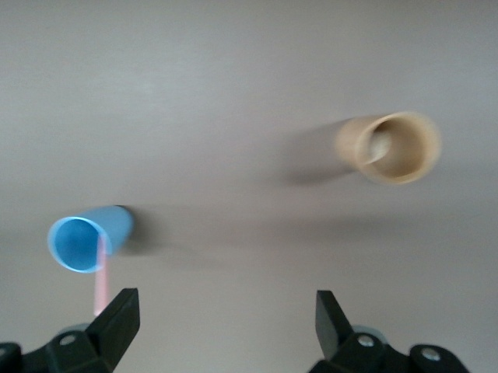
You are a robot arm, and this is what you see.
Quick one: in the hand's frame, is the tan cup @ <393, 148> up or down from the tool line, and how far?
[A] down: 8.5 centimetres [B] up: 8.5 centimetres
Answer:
B
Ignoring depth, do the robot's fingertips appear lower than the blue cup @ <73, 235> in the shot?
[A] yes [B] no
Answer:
A
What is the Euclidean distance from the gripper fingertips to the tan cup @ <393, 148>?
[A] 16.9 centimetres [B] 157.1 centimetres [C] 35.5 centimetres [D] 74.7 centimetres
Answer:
C
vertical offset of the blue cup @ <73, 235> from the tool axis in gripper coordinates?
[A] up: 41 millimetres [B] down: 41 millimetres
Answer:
B
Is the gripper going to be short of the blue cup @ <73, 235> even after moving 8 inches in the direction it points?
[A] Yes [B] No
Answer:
A
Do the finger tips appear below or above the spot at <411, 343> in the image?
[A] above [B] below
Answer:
A
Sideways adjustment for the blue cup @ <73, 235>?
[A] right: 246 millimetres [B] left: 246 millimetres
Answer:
B
